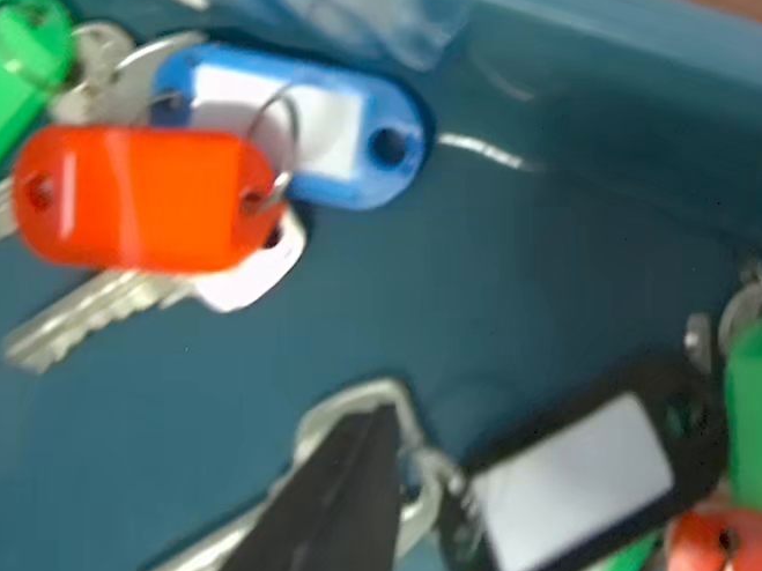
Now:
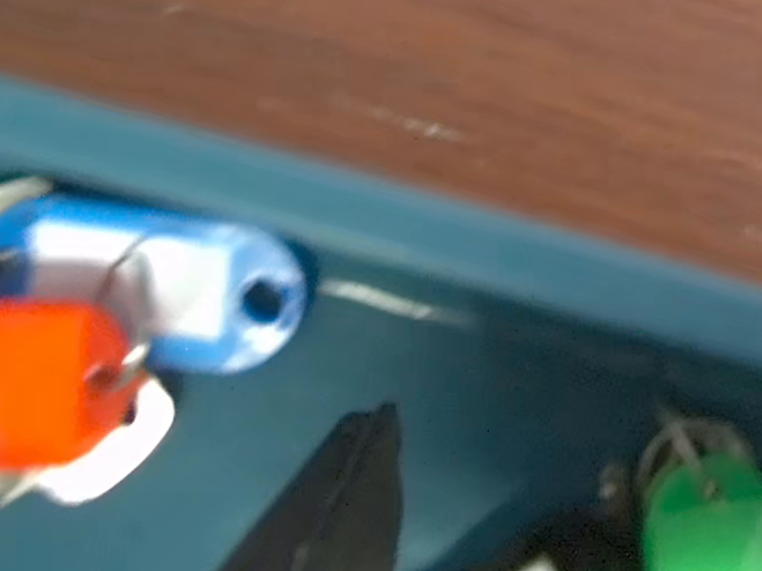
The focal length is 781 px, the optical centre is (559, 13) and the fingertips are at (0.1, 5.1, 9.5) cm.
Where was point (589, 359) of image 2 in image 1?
[679, 219]
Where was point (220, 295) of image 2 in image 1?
[351, 140]
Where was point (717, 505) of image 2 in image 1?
out of view
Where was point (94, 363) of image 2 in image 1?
[246, 186]
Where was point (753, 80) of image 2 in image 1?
out of view
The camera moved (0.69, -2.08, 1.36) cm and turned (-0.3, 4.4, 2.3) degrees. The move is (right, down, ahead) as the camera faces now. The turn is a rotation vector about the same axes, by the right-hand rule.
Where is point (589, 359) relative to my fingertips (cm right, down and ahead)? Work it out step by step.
Match in image 1: (679, 219)
Lens distortion: small
Corrected for the turn = (679, 219) rotated by (0.3, -4.4, -2.3) degrees = (626, 209)
Parallax in y = 209 - 359 = -150 px
Pixels from centre = 209 - 13 = 196 px
Depth = (focal length * move down - pixels from centre * move ahead) / parallax = (781 * (-2.08) - 196 * 1.36) / (-150) = (-1624.48 - 266.56) / (-150) = -1891.04 / (-150) = 12.6 cm
Right of the camera: about 0.5 cm
Down from the camera: about 5.2 cm
From the fingertips = (right, down, depth) - fingertips = (0.5, 5.2, 12.6) - (0.1, 5.1, 9.5) = (0.4, 0.1, 3.1) cm
Between the fingers? no
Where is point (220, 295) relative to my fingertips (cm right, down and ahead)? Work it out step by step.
Match in image 1: (351, 140)
Lens distortion: small
Corrected for the turn = (351, 140) rotated by (0.3, -4.4, -2.3) degrees = (291, 148)
Parallax in y = 148 - 295 = -147 px
Pixels from centre = 148 - 13 = 135 px
Depth = (focal length * move down - pixels from centre * move ahead) / parallax = (781 * (-2.08) - 135 * 1.36) / (-147) = (-1624.48 - 183.6) / (-147) = -1808.08 / (-147) = 12.3 cm
Right of the camera: about -5.3 cm
Down from the camera: about 4.1 cm
From the fingertips = (right, down, depth) - fingertips = (-5.3, 4.1, 12.3) - (0.1, 5.1, 9.5) = (-5.4, -1.0, 2.8) cm
Between the fingers? no
